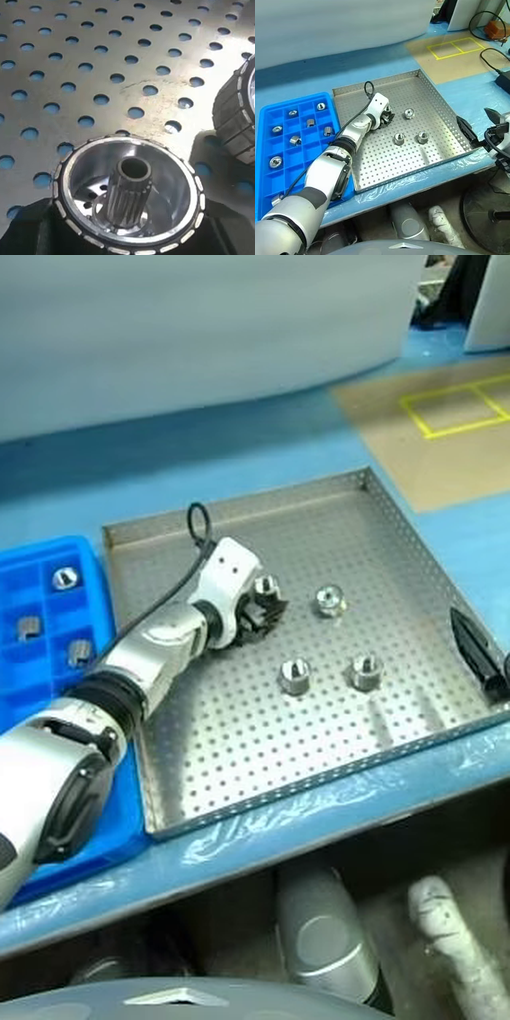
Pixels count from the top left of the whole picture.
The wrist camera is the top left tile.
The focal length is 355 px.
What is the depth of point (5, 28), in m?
0.175
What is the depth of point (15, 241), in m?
0.083
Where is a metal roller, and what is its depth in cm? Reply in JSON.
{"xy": [127, 214], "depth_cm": 8.9}
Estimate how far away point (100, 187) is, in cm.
10.5
